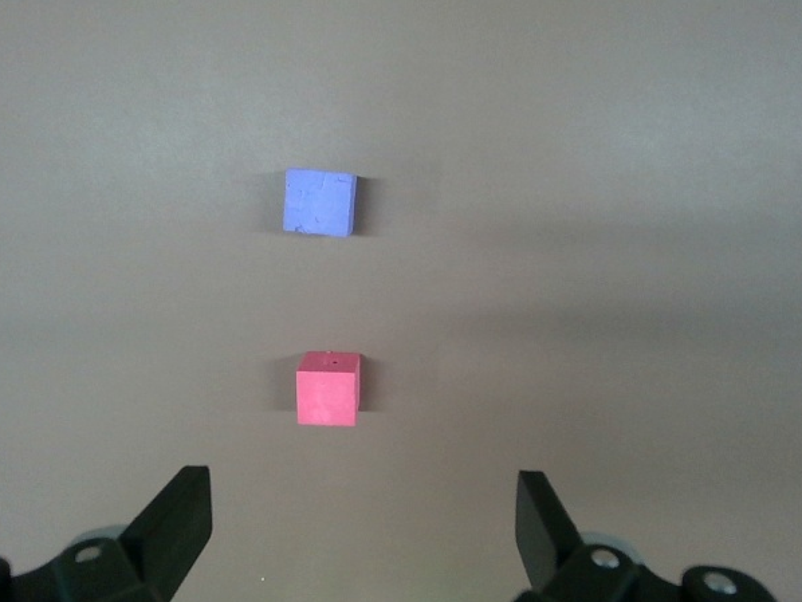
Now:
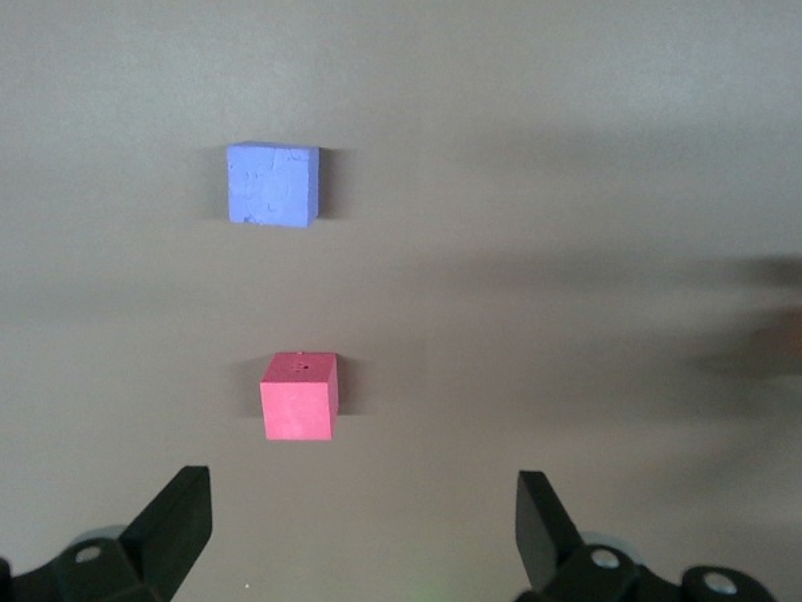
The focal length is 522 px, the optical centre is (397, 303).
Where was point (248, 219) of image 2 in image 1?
[298, 228]
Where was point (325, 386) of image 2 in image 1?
[352, 377]
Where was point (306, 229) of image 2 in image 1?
[345, 240]
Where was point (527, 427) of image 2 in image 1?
[526, 428]
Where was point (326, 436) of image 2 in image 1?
[351, 422]
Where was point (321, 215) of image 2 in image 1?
[355, 231]
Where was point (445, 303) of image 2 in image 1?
[457, 312]
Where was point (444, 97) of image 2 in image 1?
[461, 139]
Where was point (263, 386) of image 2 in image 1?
[298, 374]
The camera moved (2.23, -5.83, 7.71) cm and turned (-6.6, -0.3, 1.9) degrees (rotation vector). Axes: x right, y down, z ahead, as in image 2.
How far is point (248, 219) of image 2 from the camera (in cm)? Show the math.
Match in image 1: (298, 228)
Lens distortion: small
Corrected for the turn = (298, 228) rotated by (6.6, 0.3, -1.9) degrees = (295, 169)
Shift in y = 169 - 219 = -50 px
Pixels from centre = 169 - 303 = -134 px
Depth = (focal length * move down - pixels from centre * move ahead) / shift = (522 * (-5.83) - (-134) * 7.71) / (-50) = (-3043.26 - (-1033.14)) / (-50) = -2010.12 / (-50) = 40.2 cm
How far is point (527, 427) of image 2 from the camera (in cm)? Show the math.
Match in image 1: (526, 428)
Lens distortion: small
Corrected for the turn = (526, 428) rotated by (6.6, 0.3, -1.9) degrees = (529, 362)
Shift in y = 362 - 427 = -65 px
Pixels from centre = 362 - 303 = 59 px
Depth = (focal length * move down - pixels from centre * move ahead) / shift = (522 * (-5.83) - 59 * 7.71) / (-65) = (-3043.26 - 454.89) / (-65) = -3498.15 / (-65) = 53.8 cm
